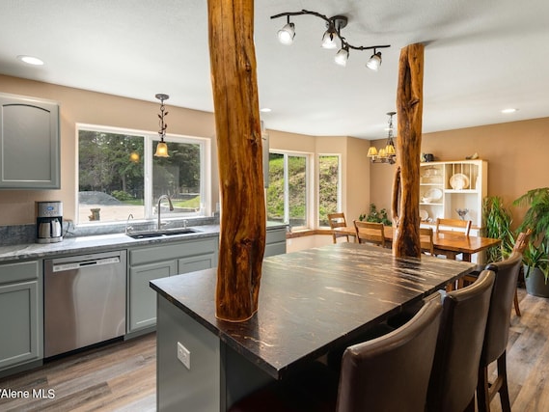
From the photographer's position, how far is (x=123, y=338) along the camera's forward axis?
2882 millimetres

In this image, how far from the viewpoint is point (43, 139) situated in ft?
8.59

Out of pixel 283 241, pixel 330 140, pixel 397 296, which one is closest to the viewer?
pixel 397 296

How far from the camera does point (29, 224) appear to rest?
2.82 m

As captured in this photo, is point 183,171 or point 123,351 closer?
point 123,351

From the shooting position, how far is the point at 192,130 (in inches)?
157

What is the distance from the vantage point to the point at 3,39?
6.77ft

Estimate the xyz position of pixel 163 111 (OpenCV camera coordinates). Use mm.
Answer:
(-1300, -1106, 3691)

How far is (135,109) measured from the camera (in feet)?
11.5

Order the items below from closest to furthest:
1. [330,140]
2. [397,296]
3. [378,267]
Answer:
[397,296] → [378,267] → [330,140]

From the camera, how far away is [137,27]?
6.40 feet

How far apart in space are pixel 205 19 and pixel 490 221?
4.71 meters

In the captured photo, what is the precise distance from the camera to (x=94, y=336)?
2663 millimetres

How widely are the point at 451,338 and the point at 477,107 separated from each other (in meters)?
3.68

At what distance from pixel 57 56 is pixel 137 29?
2.77ft

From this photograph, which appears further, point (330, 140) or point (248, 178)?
point (330, 140)

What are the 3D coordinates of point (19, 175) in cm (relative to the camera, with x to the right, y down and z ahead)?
(-206, -25, 252)

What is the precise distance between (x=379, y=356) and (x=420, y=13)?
74.6 inches

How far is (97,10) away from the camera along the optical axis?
1754 millimetres

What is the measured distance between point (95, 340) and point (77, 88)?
236 cm

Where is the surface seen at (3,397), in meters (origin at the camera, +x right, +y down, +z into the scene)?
(-1.84, 1.29, 2.11)

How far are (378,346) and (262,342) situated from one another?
40 cm

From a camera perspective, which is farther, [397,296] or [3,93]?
[3,93]
